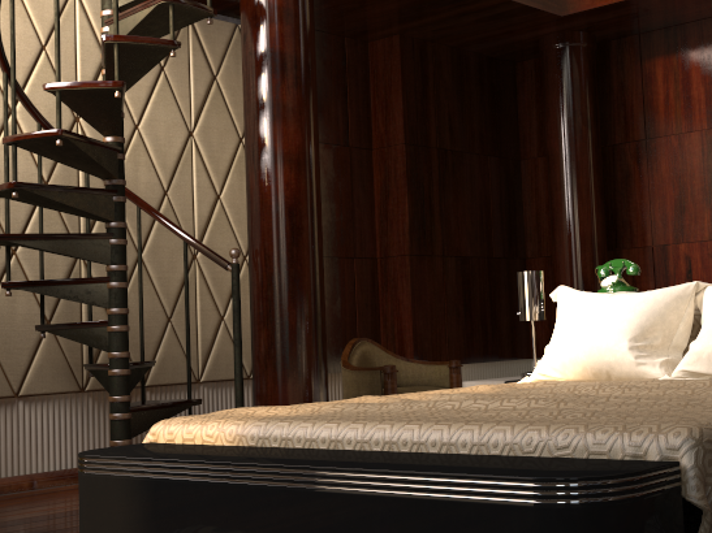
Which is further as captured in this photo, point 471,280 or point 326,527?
point 471,280

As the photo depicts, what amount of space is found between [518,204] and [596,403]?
4.70 meters

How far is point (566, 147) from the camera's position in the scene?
633cm

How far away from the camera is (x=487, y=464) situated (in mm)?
1890

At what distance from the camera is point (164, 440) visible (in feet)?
8.94

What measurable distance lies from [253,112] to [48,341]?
1284 millimetres

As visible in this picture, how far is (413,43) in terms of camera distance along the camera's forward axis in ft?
20.9

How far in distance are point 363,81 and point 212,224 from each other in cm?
136

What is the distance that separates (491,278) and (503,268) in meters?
0.14

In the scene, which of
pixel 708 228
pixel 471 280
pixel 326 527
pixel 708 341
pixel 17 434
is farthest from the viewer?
pixel 471 280

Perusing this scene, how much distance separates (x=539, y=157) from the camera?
6911mm

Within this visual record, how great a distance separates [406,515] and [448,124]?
4850 mm

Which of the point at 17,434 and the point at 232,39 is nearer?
the point at 17,434

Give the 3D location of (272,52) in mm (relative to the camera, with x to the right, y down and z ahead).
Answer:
(-339, -879, 4771)

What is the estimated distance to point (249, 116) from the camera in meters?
4.82

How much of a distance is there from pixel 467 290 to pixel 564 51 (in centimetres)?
146

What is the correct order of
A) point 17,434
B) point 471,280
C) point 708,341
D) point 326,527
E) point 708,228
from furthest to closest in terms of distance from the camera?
1. point 471,280
2. point 708,228
3. point 17,434
4. point 708,341
5. point 326,527

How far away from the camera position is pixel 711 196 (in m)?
6.10

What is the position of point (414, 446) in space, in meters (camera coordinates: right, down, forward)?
(0.11, 0.34, 2.18)

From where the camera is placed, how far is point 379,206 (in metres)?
6.39

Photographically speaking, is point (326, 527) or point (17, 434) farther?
point (17, 434)

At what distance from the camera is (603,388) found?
9.02ft

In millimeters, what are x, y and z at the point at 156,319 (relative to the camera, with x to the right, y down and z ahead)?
(-895, 237, 5355)
